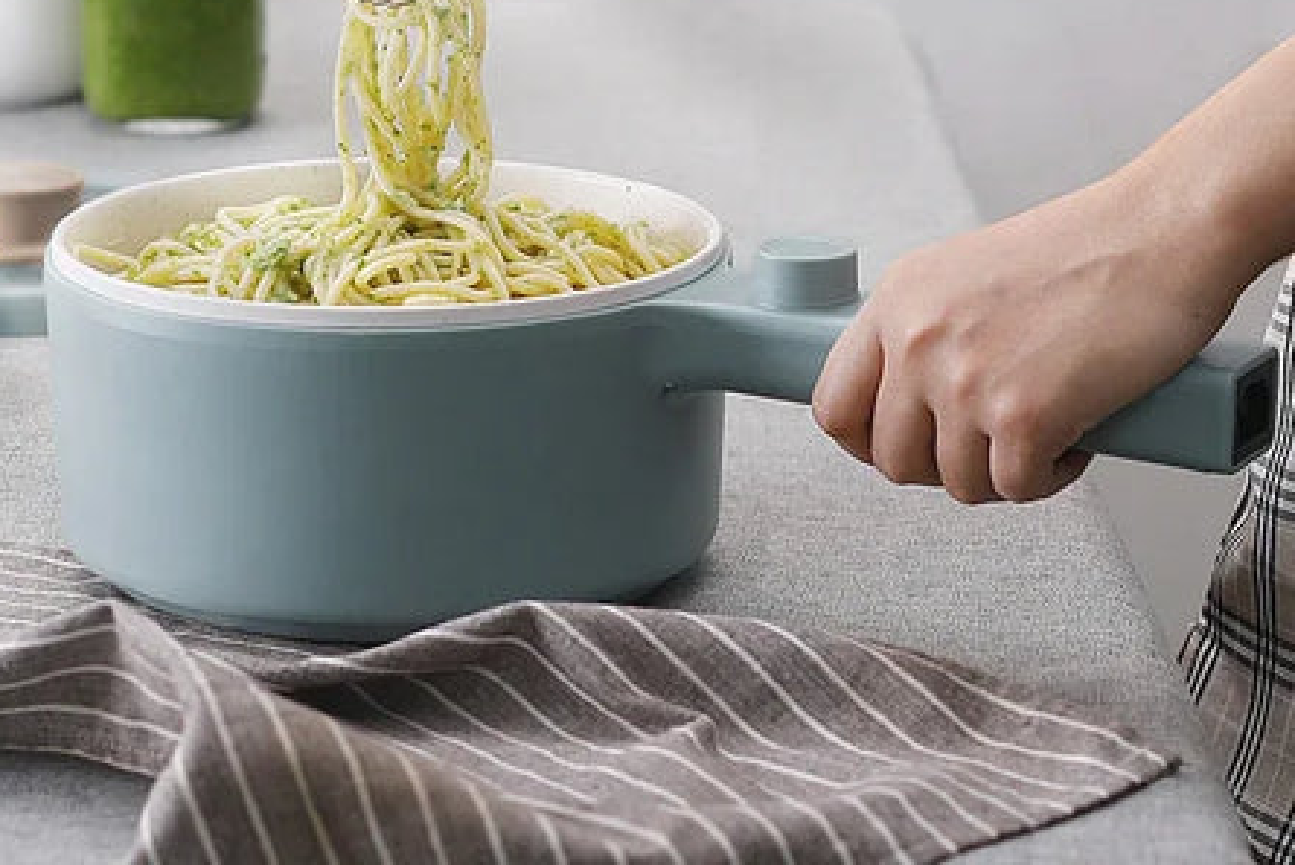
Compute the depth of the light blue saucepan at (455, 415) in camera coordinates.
105.0 cm

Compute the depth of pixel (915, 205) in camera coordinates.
151.9 cm

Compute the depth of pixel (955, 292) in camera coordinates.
103.5 cm

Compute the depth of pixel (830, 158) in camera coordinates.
160.2 cm

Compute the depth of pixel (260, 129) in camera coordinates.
167.2 cm

